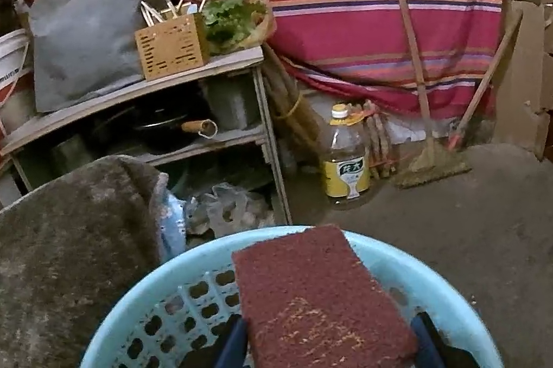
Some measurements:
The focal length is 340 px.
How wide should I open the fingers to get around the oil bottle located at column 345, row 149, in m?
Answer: Best guess: 0.143 metres.
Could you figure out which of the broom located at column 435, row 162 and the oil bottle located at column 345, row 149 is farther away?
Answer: Looks like the broom.
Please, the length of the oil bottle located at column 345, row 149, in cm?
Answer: 32.8 centimetres end to end.
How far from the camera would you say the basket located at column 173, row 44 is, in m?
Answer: I'd estimate 0.600 metres.
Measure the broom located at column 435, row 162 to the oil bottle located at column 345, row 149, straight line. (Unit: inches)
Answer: I get 15.3 inches.
